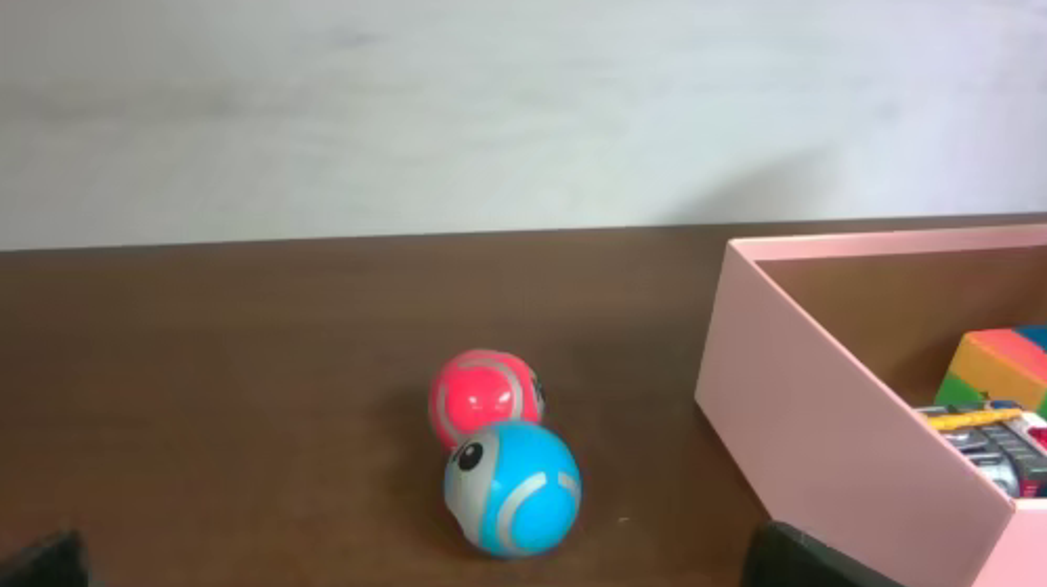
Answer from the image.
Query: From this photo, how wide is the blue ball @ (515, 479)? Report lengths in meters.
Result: Roughly 0.056 m.
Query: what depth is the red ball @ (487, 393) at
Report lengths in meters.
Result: Roughly 0.329 m.
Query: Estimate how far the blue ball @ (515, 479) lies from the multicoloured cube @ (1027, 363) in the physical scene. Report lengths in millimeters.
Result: Roughly 274 mm.
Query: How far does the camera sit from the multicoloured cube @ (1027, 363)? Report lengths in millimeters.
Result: Roughly 336 mm.
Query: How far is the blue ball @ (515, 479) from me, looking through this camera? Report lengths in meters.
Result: Roughly 0.276 m.
